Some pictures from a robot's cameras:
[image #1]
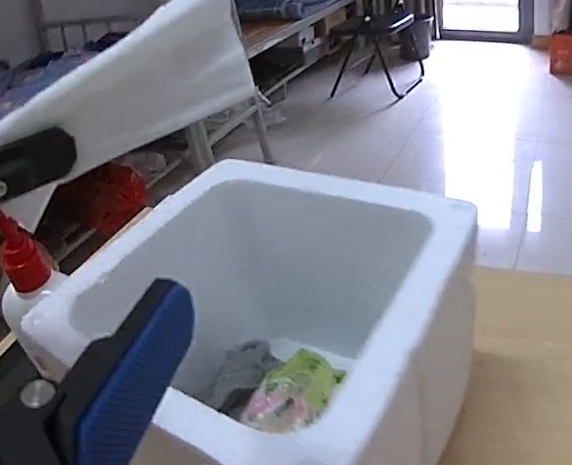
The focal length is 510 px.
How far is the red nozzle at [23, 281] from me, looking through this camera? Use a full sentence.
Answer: The scene depth at the red nozzle at [23, 281] is 0.27 m.
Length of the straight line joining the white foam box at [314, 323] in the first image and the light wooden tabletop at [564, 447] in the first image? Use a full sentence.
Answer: The 3D distance between the white foam box at [314, 323] in the first image and the light wooden tabletop at [564, 447] in the first image comes to 0.19 m.
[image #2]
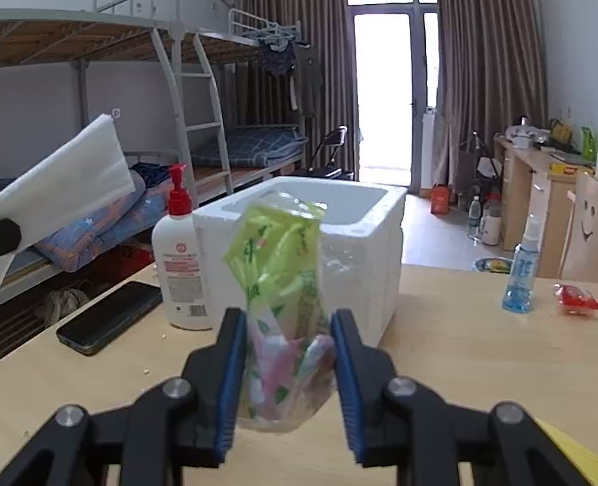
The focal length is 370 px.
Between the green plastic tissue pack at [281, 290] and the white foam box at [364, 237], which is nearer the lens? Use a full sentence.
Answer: Between the white foam box at [364, 237] and the green plastic tissue pack at [281, 290], the one more in the foreground is the green plastic tissue pack.
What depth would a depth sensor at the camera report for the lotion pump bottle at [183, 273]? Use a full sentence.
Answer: The lotion pump bottle at [183, 273] lies at roughly 0.40 m from the camera.
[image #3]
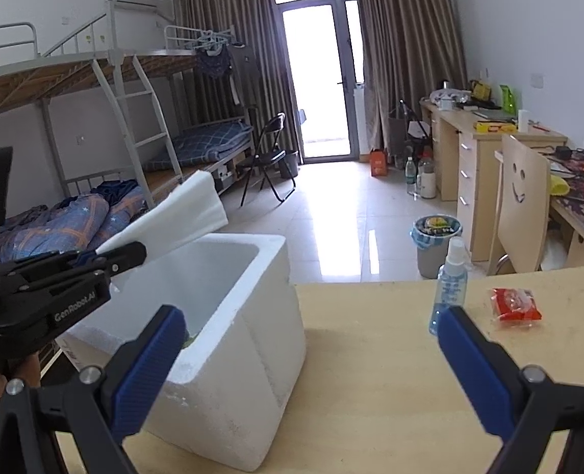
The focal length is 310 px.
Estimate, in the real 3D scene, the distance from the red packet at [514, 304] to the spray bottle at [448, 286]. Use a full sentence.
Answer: Going straight from the red packet at [514, 304] to the spray bottle at [448, 286] covers 0.12 m.
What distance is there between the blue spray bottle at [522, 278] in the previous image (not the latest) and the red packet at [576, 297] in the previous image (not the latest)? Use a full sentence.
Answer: Taking depth into account, the blue spray bottle at [522, 278] in the previous image (not the latest) and the red packet at [576, 297] in the previous image (not the latest) are 0.10 m apart.
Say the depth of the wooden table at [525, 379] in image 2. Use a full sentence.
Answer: The wooden table at [525, 379] in image 2 lies at roughly 0.31 m from the camera.
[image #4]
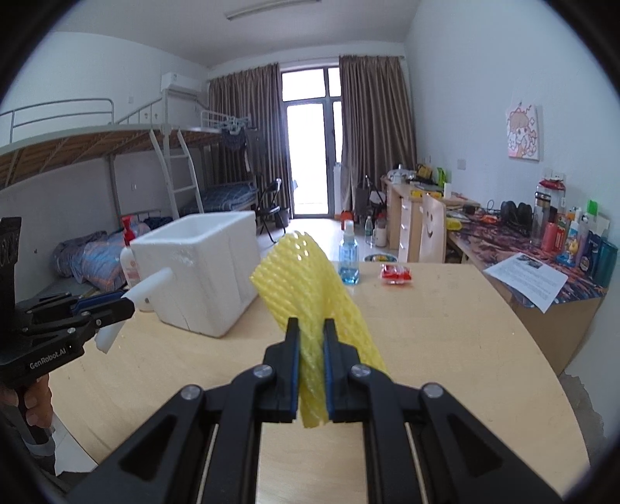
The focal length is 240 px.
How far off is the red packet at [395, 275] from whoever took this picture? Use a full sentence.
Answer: The camera's distance to the red packet at [395, 275] comes out to 0.46 m.
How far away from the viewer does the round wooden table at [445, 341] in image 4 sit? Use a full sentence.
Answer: The estimated depth of the round wooden table at [445, 341] in image 4 from the camera is 0.31 m.
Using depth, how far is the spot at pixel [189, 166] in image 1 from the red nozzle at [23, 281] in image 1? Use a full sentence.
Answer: The estimated distance from the red nozzle at [23, 281] in image 1 to the spot at pixel [189, 166] in image 1 is 2.11 m.
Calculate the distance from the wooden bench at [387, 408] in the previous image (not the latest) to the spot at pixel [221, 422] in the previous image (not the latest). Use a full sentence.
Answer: Measured in 3D, the distance from the wooden bench at [387, 408] in the previous image (not the latest) to the spot at pixel [221, 422] in the previous image (not the latest) is 0.18 m.
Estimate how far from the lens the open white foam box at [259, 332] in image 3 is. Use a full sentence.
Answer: Along the camera's viewing axis, the open white foam box at [259, 332] in image 3 is 0.24 m out.
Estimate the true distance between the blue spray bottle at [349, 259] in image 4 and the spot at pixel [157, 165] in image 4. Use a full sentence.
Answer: Between the blue spray bottle at [349, 259] in image 4 and the spot at pixel [157, 165] in image 4, the distance is 3.26 m.
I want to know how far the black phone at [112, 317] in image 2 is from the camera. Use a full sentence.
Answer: Along the camera's viewing axis, the black phone at [112, 317] in image 2 is 0.43 m out.
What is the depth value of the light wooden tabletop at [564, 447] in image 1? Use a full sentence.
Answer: The light wooden tabletop at [564, 447] in image 1 sits 0.28 m from the camera.
